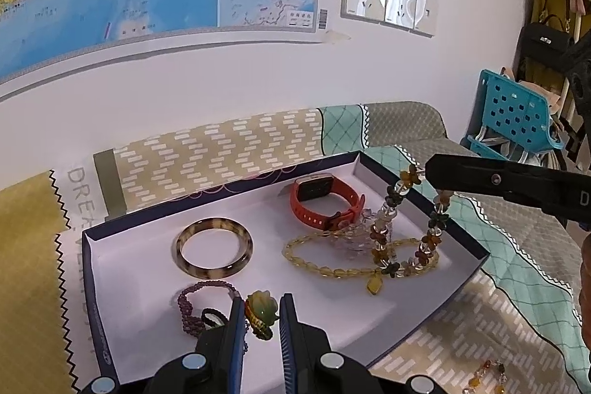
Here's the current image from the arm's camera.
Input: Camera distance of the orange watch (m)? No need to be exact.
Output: Its depth is about 0.28 meters.
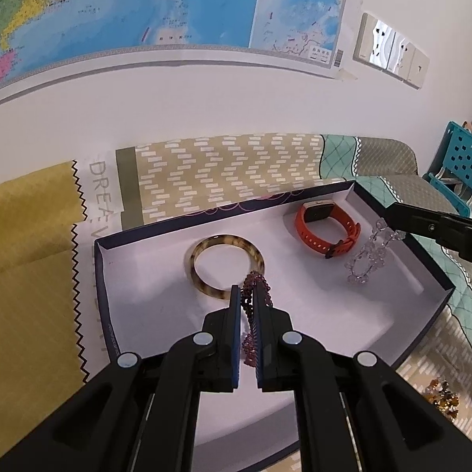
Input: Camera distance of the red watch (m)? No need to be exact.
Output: Its depth is about 0.25 meters.
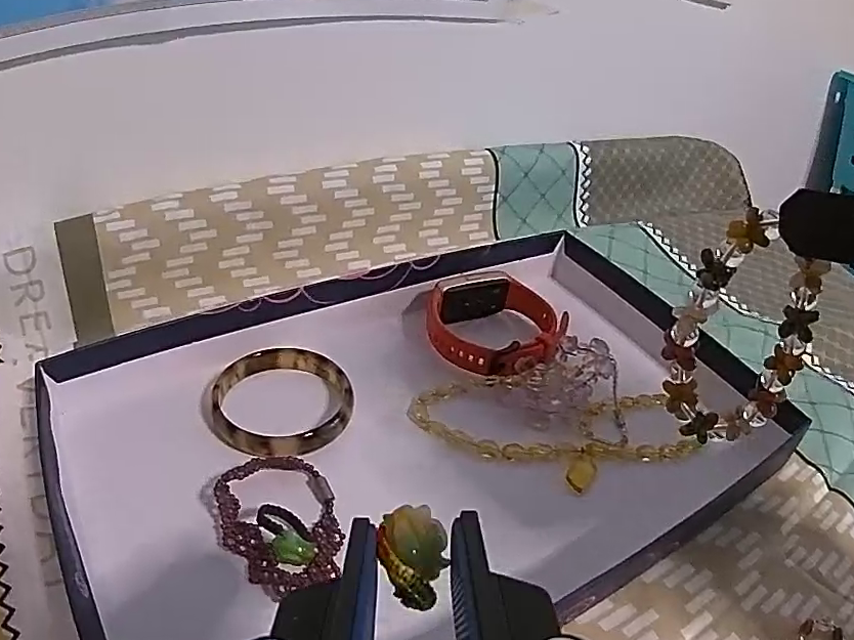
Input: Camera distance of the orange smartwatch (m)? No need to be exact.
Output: Its depth is about 0.32 meters.
